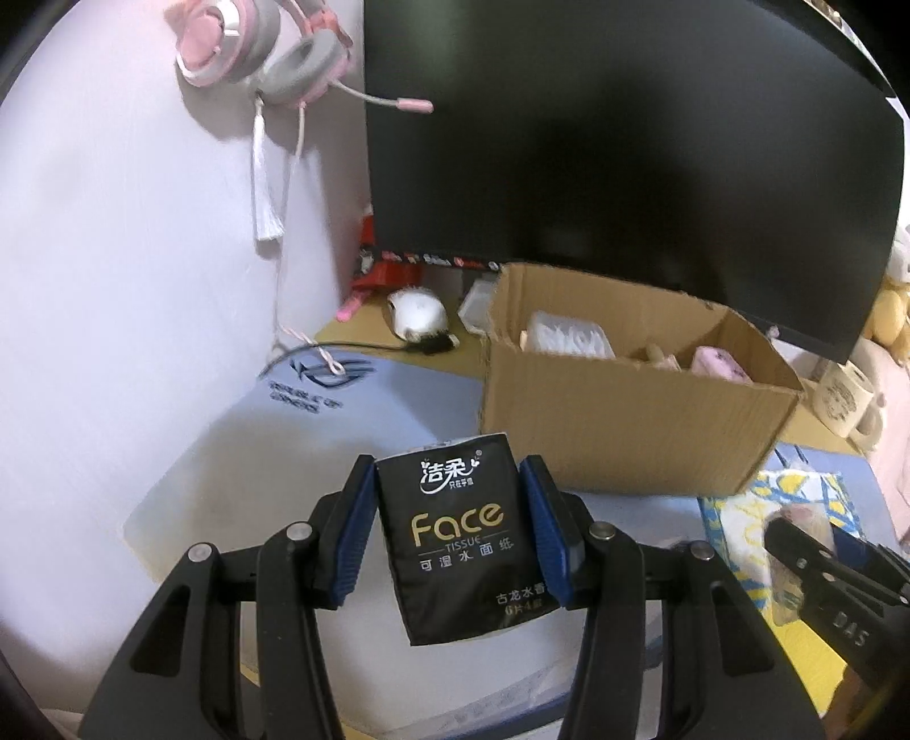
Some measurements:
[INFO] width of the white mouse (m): 0.061
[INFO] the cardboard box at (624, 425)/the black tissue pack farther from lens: cardboard box
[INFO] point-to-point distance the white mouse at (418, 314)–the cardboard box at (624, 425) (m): 0.263
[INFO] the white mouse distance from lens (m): 0.385
